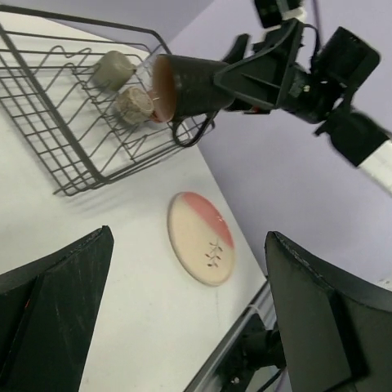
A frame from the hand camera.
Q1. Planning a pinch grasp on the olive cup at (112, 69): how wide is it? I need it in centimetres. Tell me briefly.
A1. Around 8.0 cm across.

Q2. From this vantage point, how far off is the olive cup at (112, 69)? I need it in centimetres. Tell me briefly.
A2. It's 59.3 cm away.

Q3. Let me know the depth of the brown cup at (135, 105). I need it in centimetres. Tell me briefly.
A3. It's 60.1 cm away.

